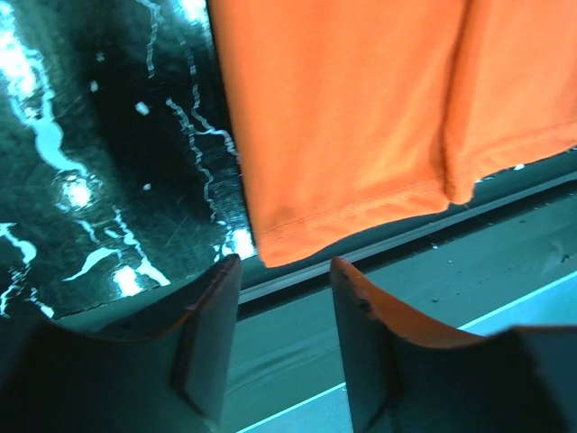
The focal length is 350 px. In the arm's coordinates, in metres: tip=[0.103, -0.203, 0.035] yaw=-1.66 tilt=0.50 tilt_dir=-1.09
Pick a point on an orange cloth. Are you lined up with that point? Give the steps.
Orange cloth: pixel (373, 107)
Where the gripper would land: (270, 242)
Offset right in the picture ≈ 0.050 m
Offset up in the picture ≈ 0.055 m
Picture right, in the arm's axes = (cos(yaw), sin(yaw)) = (cos(-1.66), sin(-1.66)) = (-0.089, -0.996)
Picture up, in the arm's axes = (-sin(yaw), cos(yaw)) = (0.996, -0.089)
Move = offset right × picture right + offset up × picture up = 0.050 × (-0.089, -0.996) + 0.055 × (0.996, -0.089) = (0.050, -0.055) m
Goal = tip + move = (0.103, -0.203) + (0.050, -0.055) = (0.153, -0.258) m
Distance to move = √(0.050² + (-0.055)²) = 0.074 m
Lined up (within 0.02 m)? 0.074 ≥ 0.02, so no
